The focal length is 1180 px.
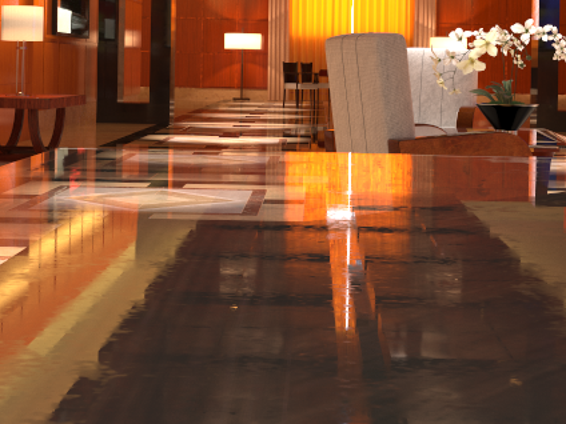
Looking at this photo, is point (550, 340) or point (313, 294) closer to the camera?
point (550, 340)

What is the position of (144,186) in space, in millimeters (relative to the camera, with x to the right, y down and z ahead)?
(-103, -20, 886)

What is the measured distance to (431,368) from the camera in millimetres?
370

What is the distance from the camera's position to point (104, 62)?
51.9 ft

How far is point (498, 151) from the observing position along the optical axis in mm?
4383

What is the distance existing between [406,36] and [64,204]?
2670 centimetres

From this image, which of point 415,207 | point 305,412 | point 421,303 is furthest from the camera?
point 415,207

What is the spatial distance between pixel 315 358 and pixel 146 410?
2.9 inches

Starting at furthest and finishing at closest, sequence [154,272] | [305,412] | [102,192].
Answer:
[102,192] → [154,272] → [305,412]

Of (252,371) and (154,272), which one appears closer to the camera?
(252,371)

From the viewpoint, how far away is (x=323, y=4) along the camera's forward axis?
88.4 ft

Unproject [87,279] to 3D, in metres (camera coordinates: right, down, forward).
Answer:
(-0.08, 0.03, 0.51)

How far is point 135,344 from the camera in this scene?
1.30 ft

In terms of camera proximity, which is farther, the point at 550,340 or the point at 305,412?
the point at 550,340

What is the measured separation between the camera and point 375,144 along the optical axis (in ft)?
14.6

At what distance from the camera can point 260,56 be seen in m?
27.2

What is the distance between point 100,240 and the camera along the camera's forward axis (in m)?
0.62

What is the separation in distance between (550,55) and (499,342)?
15.8m

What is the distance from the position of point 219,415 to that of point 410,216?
0.43 meters

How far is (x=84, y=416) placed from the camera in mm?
317

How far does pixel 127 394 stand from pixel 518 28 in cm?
617

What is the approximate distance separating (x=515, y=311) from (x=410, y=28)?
27064 mm

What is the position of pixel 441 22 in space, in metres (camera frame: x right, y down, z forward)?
(3.67, -4.39, 27.04)
